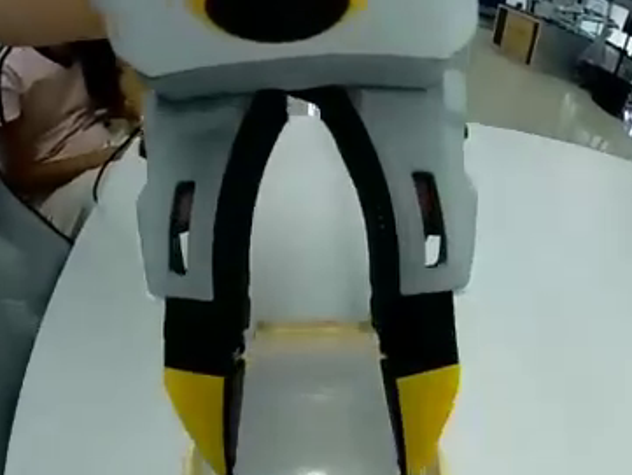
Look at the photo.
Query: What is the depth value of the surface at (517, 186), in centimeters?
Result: Maybe 41.8 centimeters.
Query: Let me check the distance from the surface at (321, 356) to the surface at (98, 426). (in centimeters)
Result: It's about 17.5 centimeters.
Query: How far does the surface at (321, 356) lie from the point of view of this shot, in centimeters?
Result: Depth: 25.0 centimeters.
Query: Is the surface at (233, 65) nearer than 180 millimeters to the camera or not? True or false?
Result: True.
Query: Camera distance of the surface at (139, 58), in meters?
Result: About 0.071 meters from the camera.
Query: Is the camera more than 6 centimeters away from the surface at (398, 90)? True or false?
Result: True.
